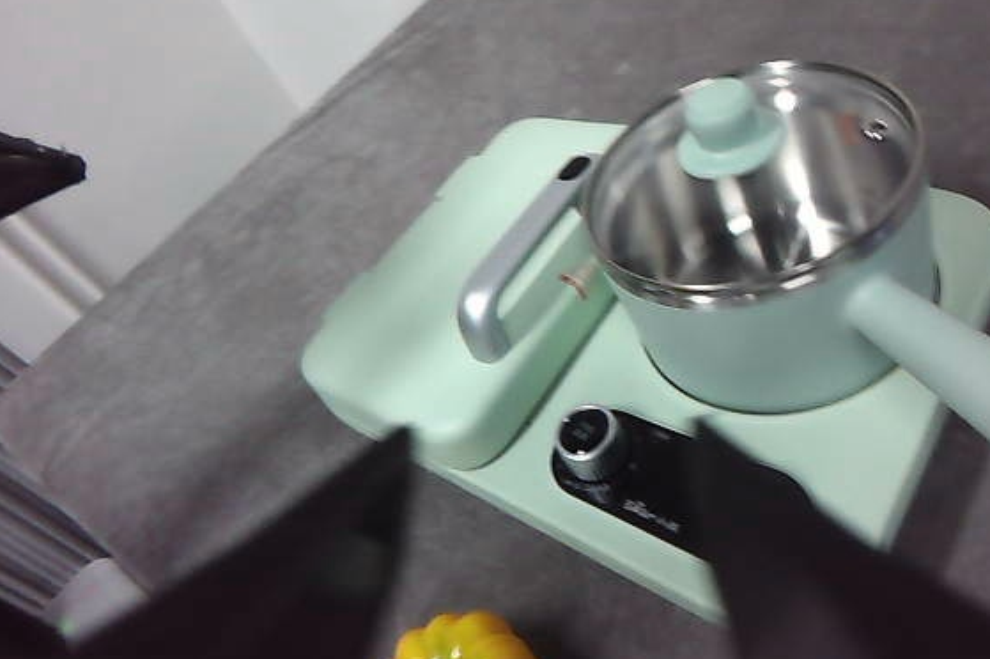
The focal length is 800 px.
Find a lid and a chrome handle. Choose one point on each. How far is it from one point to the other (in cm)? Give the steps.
Lid: pixel (774, 170), depth ≈ 36.1 cm
Chrome handle: pixel (480, 321), depth ≈ 42.2 cm
Difference across the image ≈ 15.6 cm
Depth difference = 42.2 - 36.1 = 6.1 cm
Distance = √(difference across the image² + depth difference²) = √(15.6² + 6.1²) = 16.8 cm
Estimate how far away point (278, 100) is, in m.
1.654
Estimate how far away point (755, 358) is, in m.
0.356
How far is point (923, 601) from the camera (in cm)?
7.4
